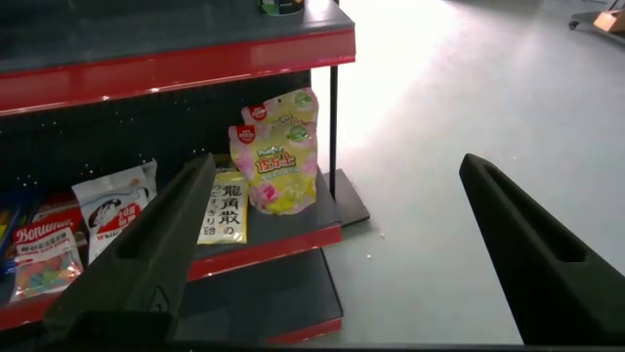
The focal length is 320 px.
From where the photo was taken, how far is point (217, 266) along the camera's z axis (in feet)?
2.13

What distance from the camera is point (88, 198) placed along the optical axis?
0.68 metres

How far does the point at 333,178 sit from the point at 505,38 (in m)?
2.13

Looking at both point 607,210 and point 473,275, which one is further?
point 607,210

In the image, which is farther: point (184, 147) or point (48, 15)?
point (184, 147)

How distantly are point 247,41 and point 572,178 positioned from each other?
5.660 ft

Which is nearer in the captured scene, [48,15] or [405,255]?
[48,15]

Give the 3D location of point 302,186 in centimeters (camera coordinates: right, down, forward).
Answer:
(-2.4, 1.9, 66.7)

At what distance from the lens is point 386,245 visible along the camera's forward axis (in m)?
1.22

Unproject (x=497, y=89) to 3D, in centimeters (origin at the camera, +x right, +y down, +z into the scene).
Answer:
(110.9, -53.1, 195.3)

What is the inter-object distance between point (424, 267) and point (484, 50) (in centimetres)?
183.9

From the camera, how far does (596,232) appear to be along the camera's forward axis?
1.31m

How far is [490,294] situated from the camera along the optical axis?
3.647 ft

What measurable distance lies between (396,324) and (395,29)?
2.16 meters

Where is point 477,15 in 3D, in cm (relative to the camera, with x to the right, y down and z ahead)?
(134.7, -134.2, 267.0)

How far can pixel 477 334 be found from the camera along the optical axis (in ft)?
3.37

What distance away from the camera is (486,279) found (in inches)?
45.14

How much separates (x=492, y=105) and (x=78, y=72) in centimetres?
200.5

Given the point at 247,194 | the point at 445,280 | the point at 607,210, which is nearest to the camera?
the point at 247,194

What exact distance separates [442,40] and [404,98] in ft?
2.77

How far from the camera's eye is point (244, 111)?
0.64m

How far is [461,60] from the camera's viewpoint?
7.116 ft

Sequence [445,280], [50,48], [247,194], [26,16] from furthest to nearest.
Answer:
[445,280] → [247,194] → [26,16] → [50,48]
